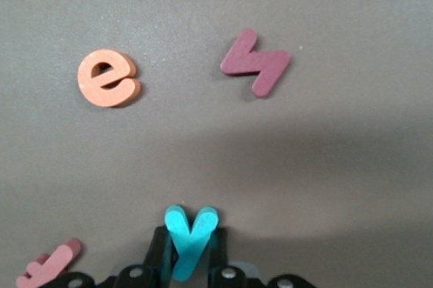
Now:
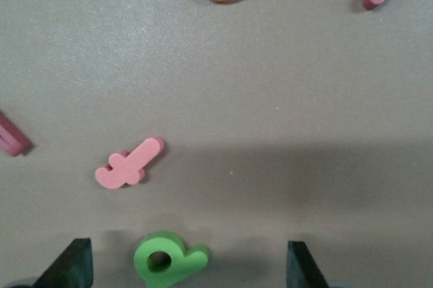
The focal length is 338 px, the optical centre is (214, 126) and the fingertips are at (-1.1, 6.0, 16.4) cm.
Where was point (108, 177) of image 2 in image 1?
[28, 284]
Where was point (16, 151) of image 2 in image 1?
out of view
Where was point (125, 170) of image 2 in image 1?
[42, 277]
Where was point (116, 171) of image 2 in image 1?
[34, 279]
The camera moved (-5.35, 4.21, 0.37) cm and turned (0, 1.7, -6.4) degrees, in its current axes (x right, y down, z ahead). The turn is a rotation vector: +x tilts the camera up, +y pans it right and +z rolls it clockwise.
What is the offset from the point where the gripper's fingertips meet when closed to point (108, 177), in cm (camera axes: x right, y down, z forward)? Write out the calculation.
In image 1: (28, 284)
Lens distortion: small
With the camera's turn undone = (28, 284) rotated by (0, -1.7, 6.4) degrees = (-2, 264)
Shift in x = -2 − 108 = -110 px
Pixels from centre = -2 − 214 = -216 px
Depth = (focal length × move right − pixels from centre × move ahead) ÷ shift = (338 × (-5.35) − (-216) × 0.37) ÷ (-110) = (-1808.3 − (-79.92)) ÷ (-110) = -1728.38 ÷ (-110) = 15.7 cm
Right of the camera = (x − centre x) × depth ÷ focal length = (108 − 214) × 15.7 ÷ 338 = -4.9 cm
Down from the camera = (y − centre y) × depth ÷ focal length = (177 − 126) × 15.7 ÷ 338 = 2.4 cm
Offset = (right, down, depth) − fingertips = (-4.9, 2.4, 15.7) − (-1.1, 6.0, 16.4) = (-3.8, -3.6, -0.7) cm
If I closed now, would that point be between the fingertips? no
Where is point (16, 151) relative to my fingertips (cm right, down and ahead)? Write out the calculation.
In image 1: out of view, so can't triangulate
Depth ≈ 15.7 cm
Right of the camera = (x − centre x) × depth ÷ focal length = (16 − 214) × 15.7 ÷ 338 = -9.2 cm
Down from the camera = (y − centre y) × depth ÷ focal length = (151 − 126) × 15.7 ÷ 338 = 1.2 cm
Offset = (right, down, depth) − fingertips = (-9.2, 1.2, 15.7) − (-1.1, 6.0, 16.4) = (-8.1, -4.8, -0.7) cm
If I closed now, would that point be between the fingertips? no
